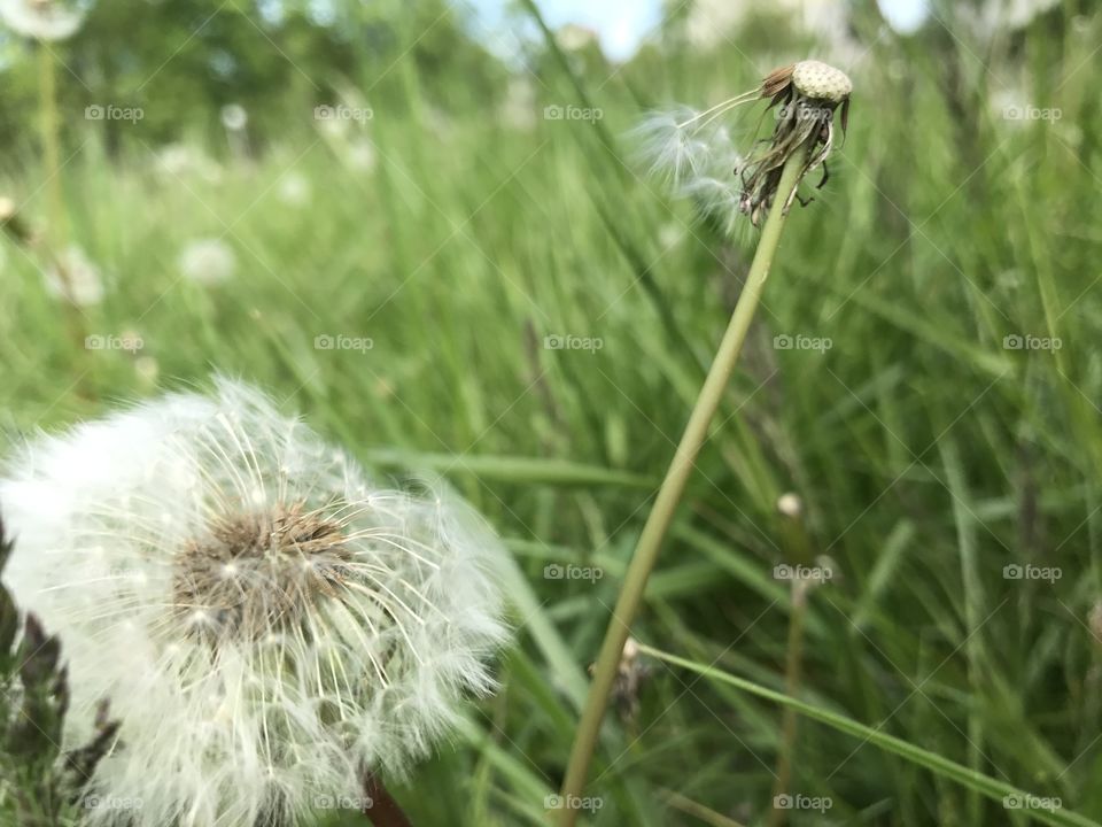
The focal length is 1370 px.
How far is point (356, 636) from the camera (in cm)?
29.7
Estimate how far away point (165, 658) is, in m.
0.29
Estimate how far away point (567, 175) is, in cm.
80.4
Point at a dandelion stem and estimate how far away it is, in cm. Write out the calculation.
Location: (52, 143)
Edge pixels: (43, 41), (63, 278)
Size in the image = sqrt((63 - 43)^2 + (278 - 41)^2) = 238 px
Actual size ≈ 12.0 cm
Depth = focal length * actual size / size in the image = 1370 * 12.0 / 238 = 69.1 cm
